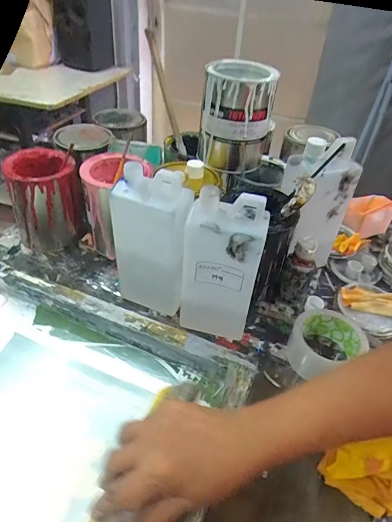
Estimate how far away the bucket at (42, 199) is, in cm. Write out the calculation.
Edge pixels: (41, 147), (41, 252)
Physical span: about 17.9 cm
Span in the image = 252 - 147 = 105 px
Focal length: about 370 px
Depth = focal length * physical span / span in the image = 370 * 17.9 / 105 = 63.1 cm
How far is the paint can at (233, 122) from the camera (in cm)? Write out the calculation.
Edge pixels: (244, 59), (229, 172)
Physical span: about 17.6 cm
Span in the image = sqrt((244 - 229)^2 + (172 - 59)^2) = 114 px
Depth = focal length * physical span / span in the image = 370 * 17.6 / 114 = 57.1 cm
